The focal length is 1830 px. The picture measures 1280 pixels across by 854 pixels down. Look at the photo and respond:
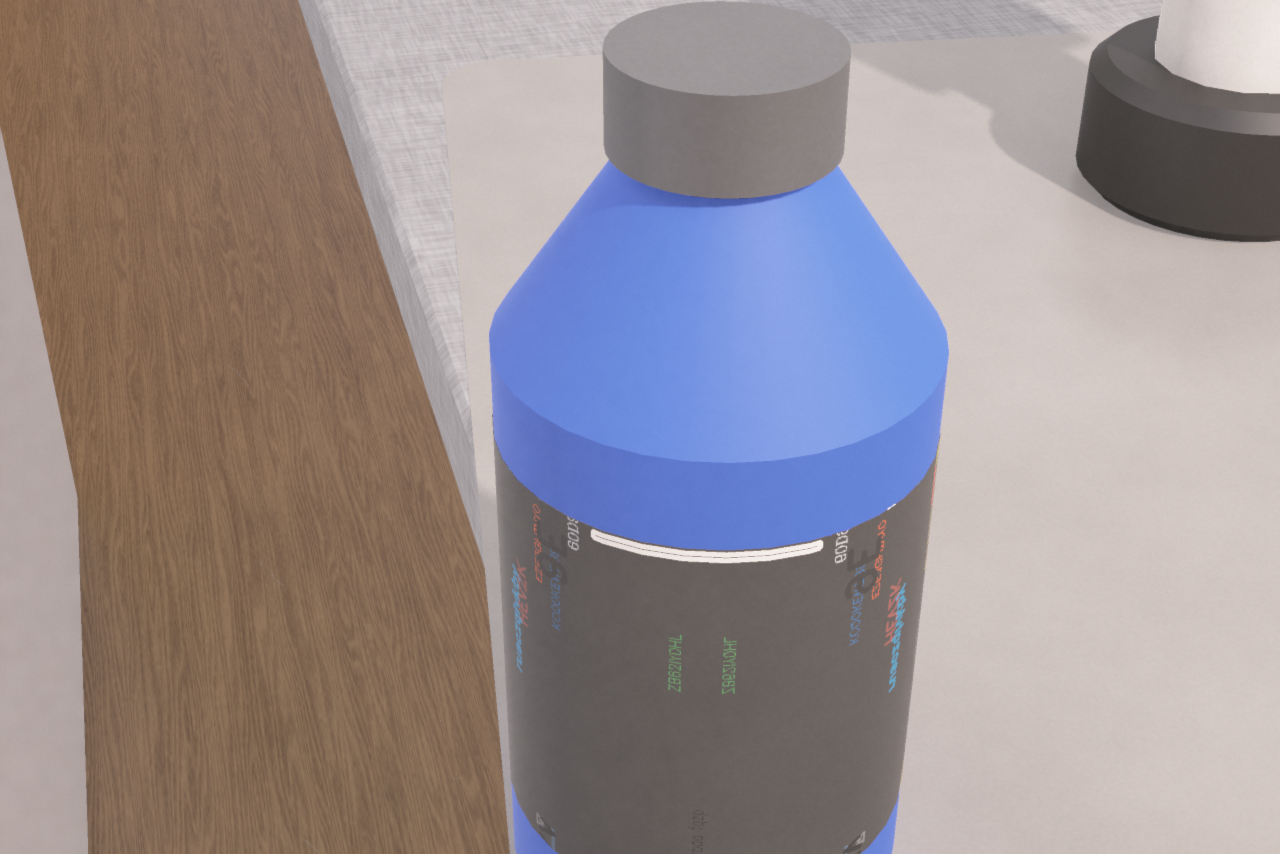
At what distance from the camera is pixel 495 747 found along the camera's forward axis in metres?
1.63

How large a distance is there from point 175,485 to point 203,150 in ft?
2.80

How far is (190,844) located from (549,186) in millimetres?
1182

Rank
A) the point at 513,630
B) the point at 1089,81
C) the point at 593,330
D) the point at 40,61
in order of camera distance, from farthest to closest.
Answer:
the point at 40,61
the point at 1089,81
the point at 513,630
the point at 593,330

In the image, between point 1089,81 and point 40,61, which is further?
point 40,61

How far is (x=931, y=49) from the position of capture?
565 mm

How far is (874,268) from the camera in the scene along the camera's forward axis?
228 mm

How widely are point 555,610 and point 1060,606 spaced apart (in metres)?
0.13

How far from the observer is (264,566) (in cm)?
184.8

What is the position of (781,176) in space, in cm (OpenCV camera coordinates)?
(1.7, -3.0, 21.5)

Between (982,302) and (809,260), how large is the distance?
22.2 cm

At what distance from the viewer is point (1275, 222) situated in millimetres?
452

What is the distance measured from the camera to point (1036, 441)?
15.16 inches

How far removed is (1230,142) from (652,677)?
0.881 ft

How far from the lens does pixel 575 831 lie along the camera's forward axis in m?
0.26

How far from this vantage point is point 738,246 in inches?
8.57

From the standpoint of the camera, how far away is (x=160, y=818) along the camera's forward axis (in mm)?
1558

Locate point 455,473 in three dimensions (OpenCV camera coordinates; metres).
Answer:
(-0.042, 0.011, 0.420)

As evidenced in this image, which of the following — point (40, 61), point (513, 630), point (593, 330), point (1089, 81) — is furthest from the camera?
point (40, 61)

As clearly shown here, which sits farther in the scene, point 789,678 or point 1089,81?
point 1089,81

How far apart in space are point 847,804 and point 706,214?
9.1 centimetres

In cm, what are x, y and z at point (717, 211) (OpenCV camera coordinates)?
(0.9, -2.6, 21.8)
